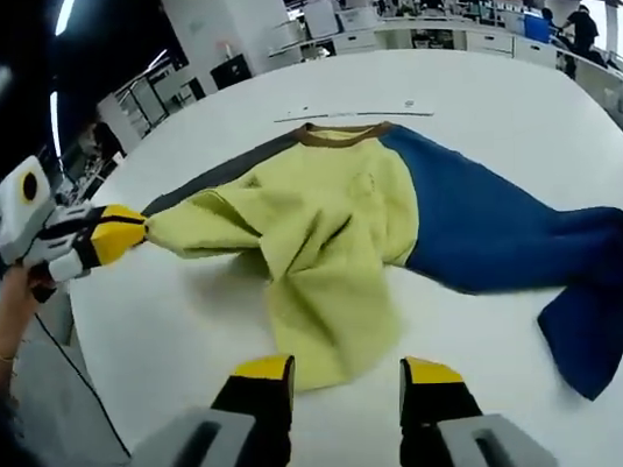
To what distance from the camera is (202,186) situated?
37.1 centimetres

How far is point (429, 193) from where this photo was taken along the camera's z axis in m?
0.203

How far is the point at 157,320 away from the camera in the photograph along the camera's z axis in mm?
228

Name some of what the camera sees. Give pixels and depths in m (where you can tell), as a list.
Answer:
- shirt (330, 213)
- white table (481, 97): 0.306 m
- thin white strip (353, 114): 0.364 m
- blue sleeve (504, 225): 0.157 m

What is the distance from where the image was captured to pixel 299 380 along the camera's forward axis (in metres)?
0.143

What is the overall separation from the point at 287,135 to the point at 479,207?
30.0 centimetres

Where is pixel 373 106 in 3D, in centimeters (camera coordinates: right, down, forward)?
(9.8, -21.6, 36.6)

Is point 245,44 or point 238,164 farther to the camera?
point 245,44

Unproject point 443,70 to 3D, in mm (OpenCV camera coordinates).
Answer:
(296, -398, 429)

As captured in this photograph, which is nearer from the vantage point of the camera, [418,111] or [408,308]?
[408,308]

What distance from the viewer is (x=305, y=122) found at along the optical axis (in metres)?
0.365

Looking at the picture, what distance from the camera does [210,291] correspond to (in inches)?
8.89

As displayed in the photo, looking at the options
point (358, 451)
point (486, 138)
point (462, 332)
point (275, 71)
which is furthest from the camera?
point (275, 71)

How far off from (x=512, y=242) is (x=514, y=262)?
0.019 meters

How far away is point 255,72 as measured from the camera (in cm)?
219.0

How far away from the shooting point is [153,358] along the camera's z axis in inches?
7.81

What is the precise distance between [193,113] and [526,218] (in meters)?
1.258

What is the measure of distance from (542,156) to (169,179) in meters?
0.666
